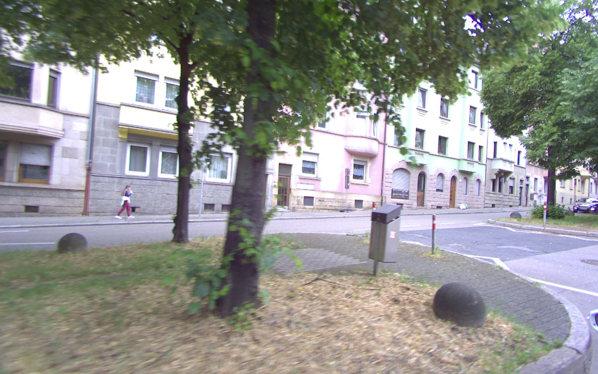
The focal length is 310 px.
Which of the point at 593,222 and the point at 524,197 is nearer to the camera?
the point at 593,222

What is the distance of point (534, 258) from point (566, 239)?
13.9 feet

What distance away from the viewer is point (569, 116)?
39.9 ft

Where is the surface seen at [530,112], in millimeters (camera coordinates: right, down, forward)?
(12296, -3567, 15145)

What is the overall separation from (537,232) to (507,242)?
354 centimetres

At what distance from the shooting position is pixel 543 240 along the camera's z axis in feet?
30.1

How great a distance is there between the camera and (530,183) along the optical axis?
37.1 meters

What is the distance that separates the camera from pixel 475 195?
30.1 m

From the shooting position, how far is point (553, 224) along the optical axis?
11999 millimetres

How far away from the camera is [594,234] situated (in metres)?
10.4

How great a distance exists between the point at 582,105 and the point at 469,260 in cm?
1244

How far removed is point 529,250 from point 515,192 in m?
34.3

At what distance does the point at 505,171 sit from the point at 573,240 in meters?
27.9

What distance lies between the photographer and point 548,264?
6.04 metres

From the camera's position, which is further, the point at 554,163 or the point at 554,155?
the point at 554,163

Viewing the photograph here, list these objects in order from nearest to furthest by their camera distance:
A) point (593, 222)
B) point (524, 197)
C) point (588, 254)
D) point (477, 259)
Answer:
point (477, 259) → point (588, 254) → point (593, 222) → point (524, 197)

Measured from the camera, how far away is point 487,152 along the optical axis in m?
31.0

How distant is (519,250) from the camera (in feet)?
24.3

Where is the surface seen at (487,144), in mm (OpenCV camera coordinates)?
(20632, -4189, 31028)

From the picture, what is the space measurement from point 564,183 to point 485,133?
25071 millimetres

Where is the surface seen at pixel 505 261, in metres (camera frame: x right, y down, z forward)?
(4.56, 1.47, 6.27)

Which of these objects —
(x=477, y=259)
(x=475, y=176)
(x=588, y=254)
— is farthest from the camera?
(x=475, y=176)
